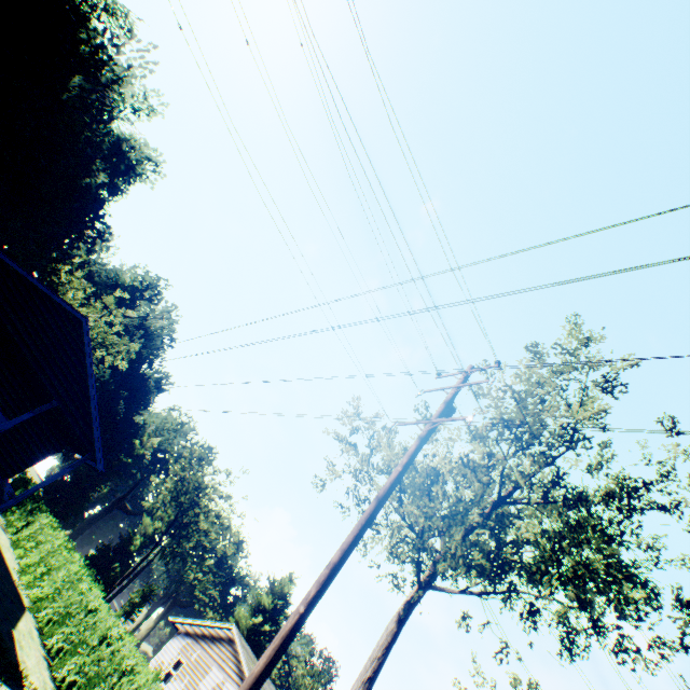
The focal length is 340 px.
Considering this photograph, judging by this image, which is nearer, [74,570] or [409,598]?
[409,598]

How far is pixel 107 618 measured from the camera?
14.2 m

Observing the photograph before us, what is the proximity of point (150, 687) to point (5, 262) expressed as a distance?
15.0 meters

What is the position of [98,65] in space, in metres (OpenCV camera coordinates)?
(-28.14, -31.96, 39.41)

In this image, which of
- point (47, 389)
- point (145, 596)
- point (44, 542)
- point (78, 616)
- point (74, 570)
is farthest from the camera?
point (145, 596)

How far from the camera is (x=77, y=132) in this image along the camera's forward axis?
118 ft

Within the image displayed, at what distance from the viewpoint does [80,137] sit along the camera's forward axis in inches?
1475

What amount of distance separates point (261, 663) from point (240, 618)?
70.0 metres

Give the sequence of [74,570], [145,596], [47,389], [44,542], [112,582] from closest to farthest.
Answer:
[47,389]
[74,570]
[44,542]
[112,582]
[145,596]

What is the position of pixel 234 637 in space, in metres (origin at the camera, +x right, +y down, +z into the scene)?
(-7.76, 20.55, 24.22)

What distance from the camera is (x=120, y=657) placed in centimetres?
1219

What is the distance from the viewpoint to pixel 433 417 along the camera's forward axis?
869cm

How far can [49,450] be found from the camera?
54.9 ft

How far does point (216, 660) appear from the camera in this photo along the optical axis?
76.1ft

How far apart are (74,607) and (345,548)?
17555 millimetres

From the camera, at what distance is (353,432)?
75.3 feet

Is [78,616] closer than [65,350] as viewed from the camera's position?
No

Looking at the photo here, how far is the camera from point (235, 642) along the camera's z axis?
78.4 ft

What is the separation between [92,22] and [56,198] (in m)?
26.0

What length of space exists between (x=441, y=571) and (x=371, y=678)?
4062 millimetres

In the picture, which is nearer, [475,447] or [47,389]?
[47,389]

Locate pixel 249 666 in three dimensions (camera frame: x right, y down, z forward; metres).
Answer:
(-6.06, 20.45, 21.92)

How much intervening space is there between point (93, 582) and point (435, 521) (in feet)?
59.5
